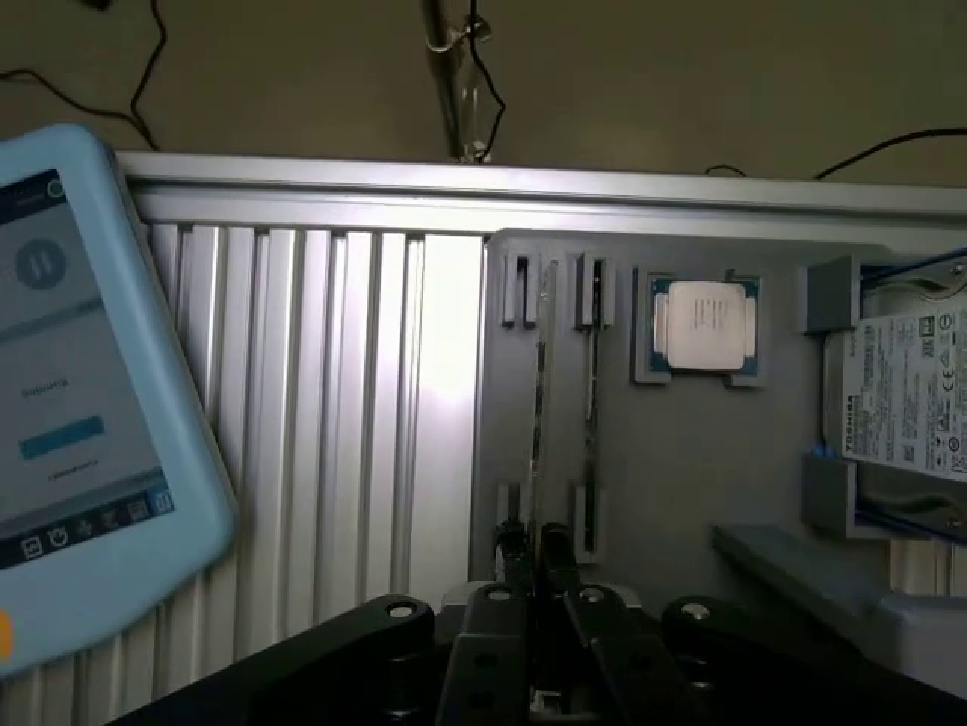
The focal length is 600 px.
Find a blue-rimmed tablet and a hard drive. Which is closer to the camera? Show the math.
Blue-rimmed tablet: pixel (77, 410), depth ≈ 26.5 cm
Hard drive: pixel (914, 394), depth ≈ 22.4 cm
Compare the depths: 22.4 < 26.5
Answer: hard drive
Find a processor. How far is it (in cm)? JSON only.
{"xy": [704, 324], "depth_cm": 28.1}
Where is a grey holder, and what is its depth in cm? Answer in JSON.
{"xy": [712, 454], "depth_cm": 29.3}
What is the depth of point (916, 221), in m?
0.307
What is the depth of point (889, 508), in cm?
24.0
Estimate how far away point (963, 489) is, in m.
0.201
